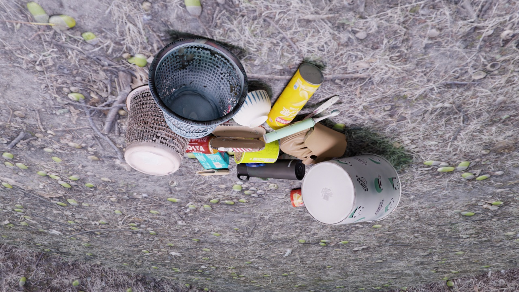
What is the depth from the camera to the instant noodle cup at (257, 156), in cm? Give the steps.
Edges: (235, 162), (279, 149)
Physical span across the line of sight ≈ 14.5 cm
Span in the image = √((279 − 235)² + (162 − 149)²) = 46 px
Focal length ≈ 370 px
Depth = focal length × physical span ÷ span in the image = 370 × 14.5 ÷ 46 = 116.6 cm
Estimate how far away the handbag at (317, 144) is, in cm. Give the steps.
Edges: (283, 152), (345, 135)
Physical span across the line of sight ≈ 19.7 cm
Span in the image = √((345 − 283)² + (152 − 135)²) = 64 px
Depth = focal length × physical span ÷ span in the image = 370 × 19.7 ÷ 64 = 113.9 cm
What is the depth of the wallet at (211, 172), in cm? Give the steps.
Edges: (196, 173), (229, 171)
Physical span across the line of sight ≈ 12.2 cm
Span in the image = √((229 − 196)² + (173 − 171)²) = 33 px
Depth = focal length × physical span ÷ span in the image = 370 × 12.2 ÷ 33 = 136.8 cm
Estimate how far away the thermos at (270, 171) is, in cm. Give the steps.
Edges: (236, 170), (305, 169)
Physical span across the line of sight ≈ 23.0 cm
Span in the image = √((305 − 236)² + (170 − 169)²) = 69 px
Depth = focal length × physical span ÷ span in the image = 370 × 23.0 ÷ 69 = 123.3 cm
